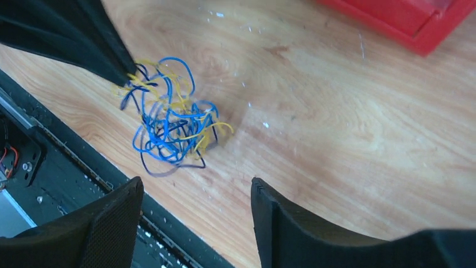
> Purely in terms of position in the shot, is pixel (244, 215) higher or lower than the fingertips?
In the shot, pixel (244, 215) appears lower than the fingertips.
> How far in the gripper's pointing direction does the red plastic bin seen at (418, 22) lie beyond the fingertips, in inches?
Still 3.8 in.
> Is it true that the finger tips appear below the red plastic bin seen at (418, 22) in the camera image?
Yes.
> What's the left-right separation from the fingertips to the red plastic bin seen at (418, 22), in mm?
Should be 144 mm to the right.
